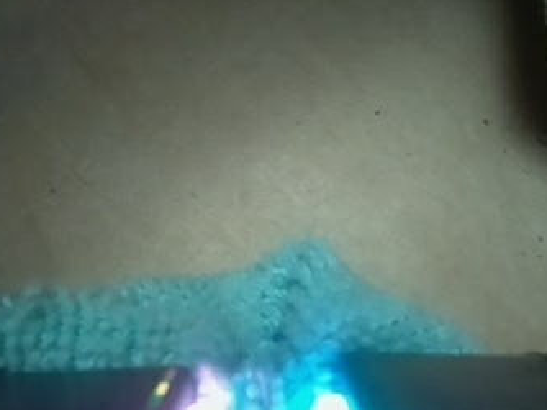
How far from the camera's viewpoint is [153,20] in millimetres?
69

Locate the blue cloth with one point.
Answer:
[187, 320]

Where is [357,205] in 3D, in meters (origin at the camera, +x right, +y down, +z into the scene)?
(0.011, 0.000, 0.070)

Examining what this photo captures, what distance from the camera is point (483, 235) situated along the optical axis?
72 millimetres

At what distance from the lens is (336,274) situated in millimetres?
69

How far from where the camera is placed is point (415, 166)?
0.072 meters

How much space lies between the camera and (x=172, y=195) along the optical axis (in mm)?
68

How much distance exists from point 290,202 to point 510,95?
34 mm

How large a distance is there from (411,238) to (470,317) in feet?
0.041

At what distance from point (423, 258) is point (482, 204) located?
0.011 meters

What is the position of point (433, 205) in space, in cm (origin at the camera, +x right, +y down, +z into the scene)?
(2.1, 0.0, 7.1)

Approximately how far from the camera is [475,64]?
0.075 m

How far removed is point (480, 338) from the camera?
0.070m

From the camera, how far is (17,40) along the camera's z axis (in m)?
0.066

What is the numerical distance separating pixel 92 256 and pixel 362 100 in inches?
1.60
